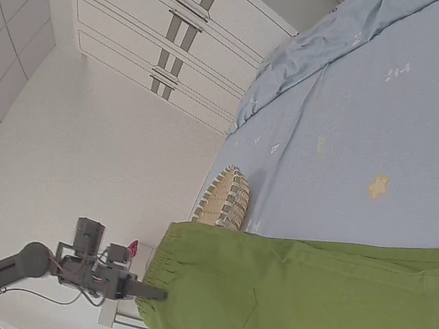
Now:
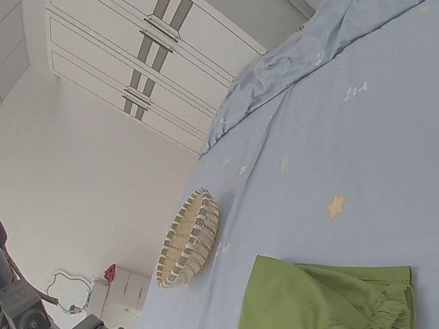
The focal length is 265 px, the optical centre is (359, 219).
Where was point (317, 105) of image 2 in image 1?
[356, 85]
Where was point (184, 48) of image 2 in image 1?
[213, 29]
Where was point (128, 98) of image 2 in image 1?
[156, 77]
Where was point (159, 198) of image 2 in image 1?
[183, 177]
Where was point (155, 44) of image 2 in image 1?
[184, 23]
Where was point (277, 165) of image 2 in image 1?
[312, 144]
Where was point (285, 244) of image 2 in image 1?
[322, 223]
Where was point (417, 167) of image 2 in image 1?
out of view
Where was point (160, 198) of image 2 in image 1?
[184, 177]
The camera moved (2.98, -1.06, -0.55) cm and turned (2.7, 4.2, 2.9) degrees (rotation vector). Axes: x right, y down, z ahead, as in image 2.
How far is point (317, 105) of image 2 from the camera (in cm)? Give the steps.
In image 1: (356, 85)
Lens distortion: too large to triangulate
Depth by eye ≈ 54.4 cm
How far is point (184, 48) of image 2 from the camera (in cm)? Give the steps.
In image 1: (213, 29)
Lens distortion: too large to triangulate
Depth by eye ≈ 120.3 cm
